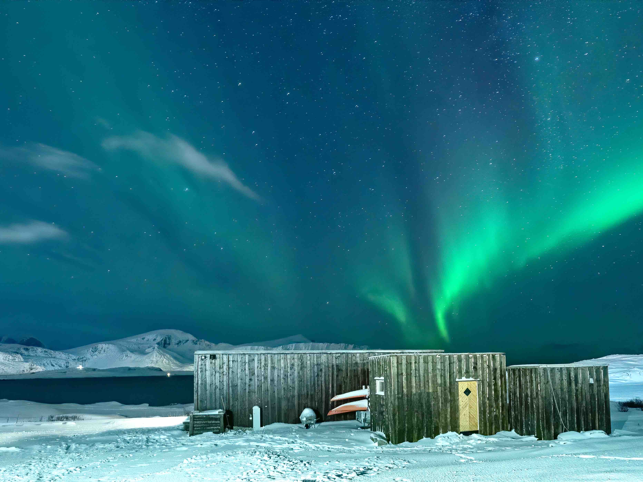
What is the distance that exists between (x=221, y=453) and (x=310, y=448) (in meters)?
2.42

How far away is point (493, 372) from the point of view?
15408 millimetres

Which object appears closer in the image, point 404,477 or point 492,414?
point 404,477

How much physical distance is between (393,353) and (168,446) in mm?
9101

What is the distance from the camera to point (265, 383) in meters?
17.5

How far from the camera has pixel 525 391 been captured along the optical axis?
49.7 feet

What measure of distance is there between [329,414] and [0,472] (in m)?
10.7

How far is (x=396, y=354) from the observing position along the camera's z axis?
54.1 ft

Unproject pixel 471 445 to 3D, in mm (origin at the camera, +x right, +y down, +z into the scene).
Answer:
(4198, 5770, 13381)

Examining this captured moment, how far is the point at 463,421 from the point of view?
1474cm

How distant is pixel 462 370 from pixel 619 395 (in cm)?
1919

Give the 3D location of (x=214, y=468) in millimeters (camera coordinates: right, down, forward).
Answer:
(-2464, 5234, 10615)

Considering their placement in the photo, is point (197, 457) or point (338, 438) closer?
point (197, 457)

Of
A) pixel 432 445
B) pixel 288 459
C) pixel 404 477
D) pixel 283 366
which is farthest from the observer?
pixel 283 366

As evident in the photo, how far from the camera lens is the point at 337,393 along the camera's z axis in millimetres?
18331

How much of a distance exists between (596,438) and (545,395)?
165 centimetres

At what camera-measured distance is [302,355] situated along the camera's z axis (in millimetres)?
18283

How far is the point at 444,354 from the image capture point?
15196mm

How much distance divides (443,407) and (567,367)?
4112 mm

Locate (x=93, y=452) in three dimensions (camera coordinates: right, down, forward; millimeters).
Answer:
(-6351, 5944, 12756)

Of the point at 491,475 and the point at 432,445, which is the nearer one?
the point at 491,475

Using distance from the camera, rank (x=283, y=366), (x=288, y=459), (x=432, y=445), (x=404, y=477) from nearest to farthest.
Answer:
1. (x=404, y=477)
2. (x=288, y=459)
3. (x=432, y=445)
4. (x=283, y=366)

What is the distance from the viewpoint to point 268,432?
16.0 meters
